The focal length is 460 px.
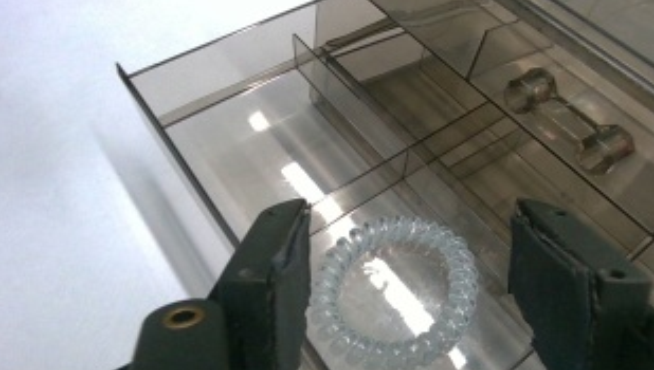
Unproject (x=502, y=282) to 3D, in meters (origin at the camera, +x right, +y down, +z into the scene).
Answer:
(0.071, 0.039, 0.178)

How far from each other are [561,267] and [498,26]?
0.082m

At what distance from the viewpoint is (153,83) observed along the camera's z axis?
0.167m

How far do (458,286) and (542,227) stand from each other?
57 mm

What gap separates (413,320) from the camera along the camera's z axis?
0.562 feet

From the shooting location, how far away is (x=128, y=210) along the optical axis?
0.641ft

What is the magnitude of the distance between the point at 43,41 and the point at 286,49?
14.7 cm

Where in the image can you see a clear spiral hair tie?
(394, 292)

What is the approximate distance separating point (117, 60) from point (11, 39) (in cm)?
5.6

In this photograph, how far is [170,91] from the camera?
6.87 inches

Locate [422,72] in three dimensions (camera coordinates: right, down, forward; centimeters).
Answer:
(5.3, -6.1, 25.2)

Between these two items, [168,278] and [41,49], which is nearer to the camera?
[168,278]

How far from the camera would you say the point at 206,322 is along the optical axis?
67mm

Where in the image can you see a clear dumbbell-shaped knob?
(564, 115)

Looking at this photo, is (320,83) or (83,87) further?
(83,87)

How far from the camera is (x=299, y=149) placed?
0.729 feet

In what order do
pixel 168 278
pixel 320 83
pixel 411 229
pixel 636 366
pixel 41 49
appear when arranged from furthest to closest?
pixel 41 49 > pixel 320 83 > pixel 168 278 > pixel 411 229 > pixel 636 366

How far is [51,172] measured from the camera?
205 mm

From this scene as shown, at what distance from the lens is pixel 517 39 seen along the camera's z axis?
125mm
